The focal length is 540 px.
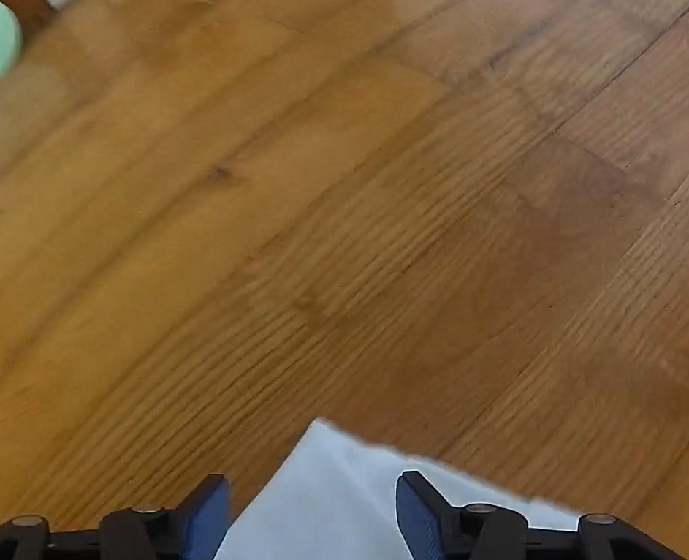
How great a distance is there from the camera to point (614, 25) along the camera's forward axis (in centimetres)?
29.9

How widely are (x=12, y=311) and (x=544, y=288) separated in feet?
0.99

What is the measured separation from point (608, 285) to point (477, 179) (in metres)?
0.08

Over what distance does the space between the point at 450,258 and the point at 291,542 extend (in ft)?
0.44

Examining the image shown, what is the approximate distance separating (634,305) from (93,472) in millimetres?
248

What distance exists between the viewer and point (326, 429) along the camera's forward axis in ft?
0.66

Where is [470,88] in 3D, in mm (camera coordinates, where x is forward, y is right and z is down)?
(290, 71, -110)

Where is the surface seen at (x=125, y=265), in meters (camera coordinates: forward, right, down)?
(0.285, -0.121, -0.011)

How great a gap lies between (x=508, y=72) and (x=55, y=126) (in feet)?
1.19

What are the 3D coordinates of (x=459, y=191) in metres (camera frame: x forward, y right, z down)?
(0.251, 0.054, -0.042)

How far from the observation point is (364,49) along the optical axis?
33.7cm

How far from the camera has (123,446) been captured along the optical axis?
22.4 centimetres

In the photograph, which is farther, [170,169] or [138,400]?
[170,169]

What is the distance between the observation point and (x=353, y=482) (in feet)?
0.62

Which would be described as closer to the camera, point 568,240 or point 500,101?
point 568,240

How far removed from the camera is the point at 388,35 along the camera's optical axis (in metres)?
0.34

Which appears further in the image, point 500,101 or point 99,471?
point 500,101

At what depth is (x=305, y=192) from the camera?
277 millimetres

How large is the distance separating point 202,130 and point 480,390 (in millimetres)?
239

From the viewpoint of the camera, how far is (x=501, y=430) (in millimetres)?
187

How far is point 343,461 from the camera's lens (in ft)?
0.63
